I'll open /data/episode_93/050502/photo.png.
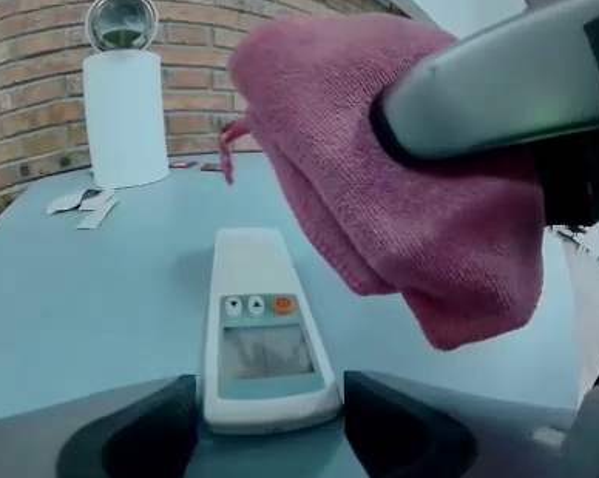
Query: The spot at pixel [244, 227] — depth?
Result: 24.1 cm
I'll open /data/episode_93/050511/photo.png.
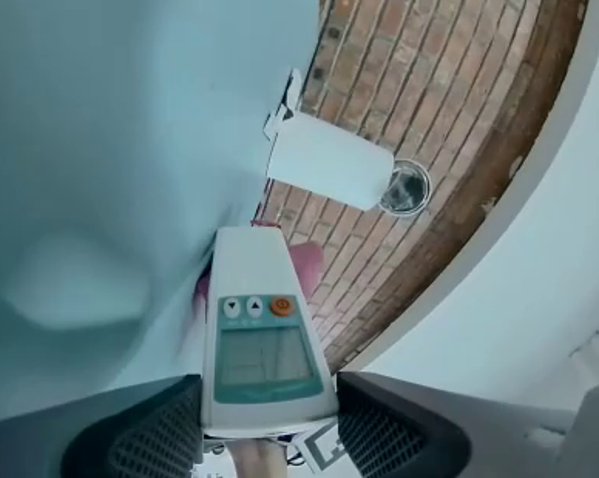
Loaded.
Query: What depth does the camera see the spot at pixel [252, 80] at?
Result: 14.8 cm
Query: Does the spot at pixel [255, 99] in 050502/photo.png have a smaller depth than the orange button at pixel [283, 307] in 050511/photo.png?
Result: yes
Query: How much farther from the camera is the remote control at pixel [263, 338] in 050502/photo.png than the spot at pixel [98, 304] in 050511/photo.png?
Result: 4.2 cm
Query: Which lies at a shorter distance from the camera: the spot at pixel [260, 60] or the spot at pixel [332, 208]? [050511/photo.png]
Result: the spot at pixel [260, 60]
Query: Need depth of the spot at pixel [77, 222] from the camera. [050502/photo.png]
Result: 20.3 cm
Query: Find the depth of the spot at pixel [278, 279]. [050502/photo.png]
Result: 14.3 cm
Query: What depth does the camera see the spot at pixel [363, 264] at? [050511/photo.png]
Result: 83.2 cm
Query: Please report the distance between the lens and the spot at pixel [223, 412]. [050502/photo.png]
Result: 7.1 cm
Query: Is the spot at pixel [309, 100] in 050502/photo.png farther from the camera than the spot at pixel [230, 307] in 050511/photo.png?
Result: no
